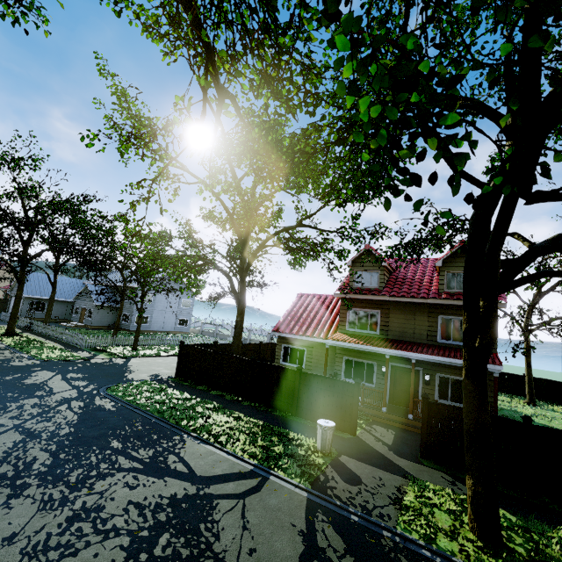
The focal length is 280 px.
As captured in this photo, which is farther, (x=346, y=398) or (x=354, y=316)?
(x=354, y=316)

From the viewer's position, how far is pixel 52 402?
37.9 feet

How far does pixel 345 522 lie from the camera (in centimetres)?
662

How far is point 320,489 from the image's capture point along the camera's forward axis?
7.77 metres

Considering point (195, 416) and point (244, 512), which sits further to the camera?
point (195, 416)

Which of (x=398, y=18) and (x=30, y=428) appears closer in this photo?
(x=398, y=18)

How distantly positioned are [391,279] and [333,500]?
12997 mm

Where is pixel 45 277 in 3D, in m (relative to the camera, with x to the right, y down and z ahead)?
(-34.66, -0.58, 41.31)

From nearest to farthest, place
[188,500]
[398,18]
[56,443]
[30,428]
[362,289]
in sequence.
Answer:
[398,18], [188,500], [56,443], [30,428], [362,289]

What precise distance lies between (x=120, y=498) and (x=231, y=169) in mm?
16309

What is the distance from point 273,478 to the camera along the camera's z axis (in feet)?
26.6

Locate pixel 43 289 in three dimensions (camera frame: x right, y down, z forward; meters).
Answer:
(-33.50, 1.18, 39.62)

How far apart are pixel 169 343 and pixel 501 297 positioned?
29.3 meters

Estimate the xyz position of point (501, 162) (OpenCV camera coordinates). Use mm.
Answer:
(3190, -1706, 4059)

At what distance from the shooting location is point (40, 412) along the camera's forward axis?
10500 millimetres

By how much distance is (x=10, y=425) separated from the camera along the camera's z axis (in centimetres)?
923

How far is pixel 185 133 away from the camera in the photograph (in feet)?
21.6

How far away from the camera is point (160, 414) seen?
11.7 meters

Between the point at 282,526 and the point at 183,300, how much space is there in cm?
4145

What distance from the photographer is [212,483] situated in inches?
294

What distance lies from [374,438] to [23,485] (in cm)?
1110

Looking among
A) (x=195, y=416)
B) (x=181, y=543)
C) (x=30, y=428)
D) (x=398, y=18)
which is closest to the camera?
(x=181, y=543)

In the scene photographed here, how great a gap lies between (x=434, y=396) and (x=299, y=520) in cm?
1098
